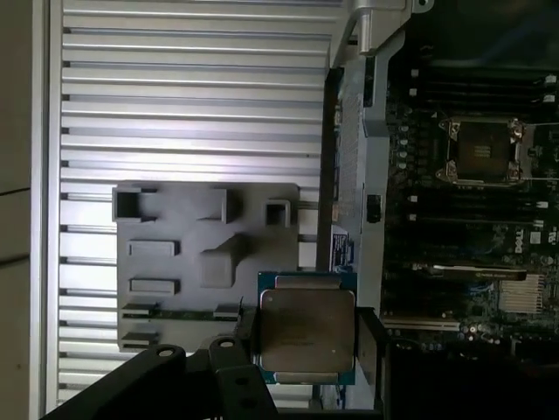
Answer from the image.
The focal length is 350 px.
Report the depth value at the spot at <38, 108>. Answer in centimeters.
The spot at <38, 108> sits about 41.5 centimeters away.

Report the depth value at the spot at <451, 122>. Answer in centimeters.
The spot at <451, 122> sits about 38.2 centimeters away.

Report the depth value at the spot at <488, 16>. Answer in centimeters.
The spot at <488, 16> sits about 27.1 centimeters away.

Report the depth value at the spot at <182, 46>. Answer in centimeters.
The spot at <182, 46> sits about 41.0 centimeters away.

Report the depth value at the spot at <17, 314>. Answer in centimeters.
The spot at <17, 314> sits about 128.8 centimeters away.

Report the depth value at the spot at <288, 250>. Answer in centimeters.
The spot at <288, 250> sits about 41.4 centimeters away.

